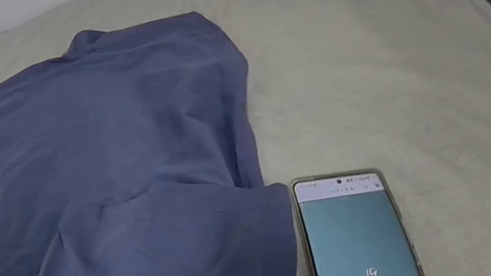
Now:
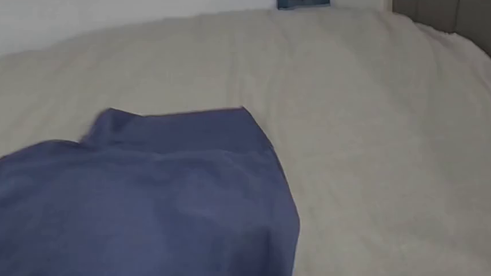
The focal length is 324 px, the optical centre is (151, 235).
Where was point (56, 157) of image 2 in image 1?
[43, 73]
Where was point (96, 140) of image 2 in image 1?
[75, 53]
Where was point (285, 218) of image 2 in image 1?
[235, 62]
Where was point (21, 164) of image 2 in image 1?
[13, 86]
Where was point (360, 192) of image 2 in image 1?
[299, 45]
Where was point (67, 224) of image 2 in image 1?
[57, 110]
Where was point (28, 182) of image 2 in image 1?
[21, 95]
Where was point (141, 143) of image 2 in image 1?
[112, 46]
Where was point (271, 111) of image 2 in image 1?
[219, 14]
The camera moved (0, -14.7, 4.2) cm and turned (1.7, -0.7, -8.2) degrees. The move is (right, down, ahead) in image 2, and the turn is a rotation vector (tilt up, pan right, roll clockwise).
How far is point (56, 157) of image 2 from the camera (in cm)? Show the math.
Match in image 1: (43, 73)
Lens distortion: too large to triangulate
Depth ≈ 39.0 cm
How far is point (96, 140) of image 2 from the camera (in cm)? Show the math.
Match in image 1: (75, 53)
Lens distortion: too large to triangulate
Depth ≈ 38.2 cm
